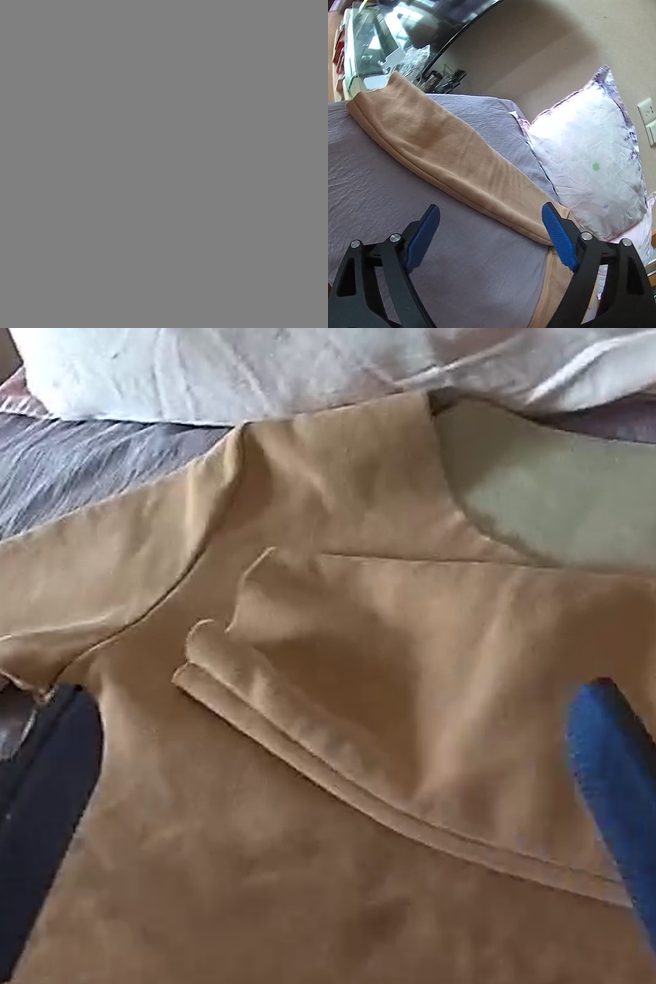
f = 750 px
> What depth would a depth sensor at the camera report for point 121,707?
about 0.282 m
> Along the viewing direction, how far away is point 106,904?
about 0.241 m
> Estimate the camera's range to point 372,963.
about 0.202 m
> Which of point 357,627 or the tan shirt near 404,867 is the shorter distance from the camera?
the tan shirt near 404,867
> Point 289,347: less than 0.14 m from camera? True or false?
false
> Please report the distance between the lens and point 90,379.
about 0.422 m
